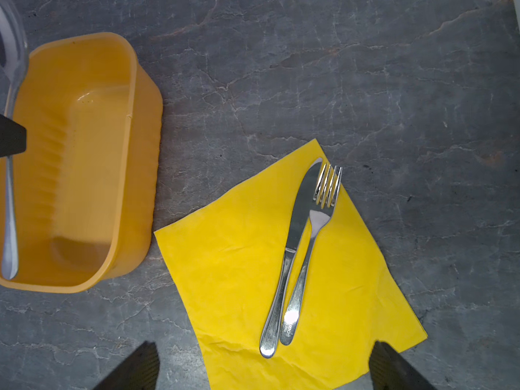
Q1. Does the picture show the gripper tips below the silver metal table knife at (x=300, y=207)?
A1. Yes.

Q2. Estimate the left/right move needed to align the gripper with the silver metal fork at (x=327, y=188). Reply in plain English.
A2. Best guess: 2.6 inches right.

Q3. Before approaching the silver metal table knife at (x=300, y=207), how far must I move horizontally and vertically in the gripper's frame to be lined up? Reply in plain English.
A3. The gripper should go 1.6 inches right and 0.8 inches down.

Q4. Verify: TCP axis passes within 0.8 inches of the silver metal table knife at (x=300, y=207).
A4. no

